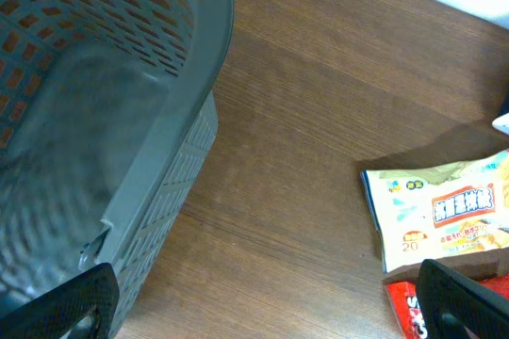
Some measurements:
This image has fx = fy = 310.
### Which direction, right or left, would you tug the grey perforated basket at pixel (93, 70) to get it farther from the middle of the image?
Left.

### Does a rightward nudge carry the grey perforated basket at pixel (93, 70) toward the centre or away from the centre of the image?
Toward the centre.

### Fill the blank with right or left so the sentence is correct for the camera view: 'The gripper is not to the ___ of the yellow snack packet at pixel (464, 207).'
Right.

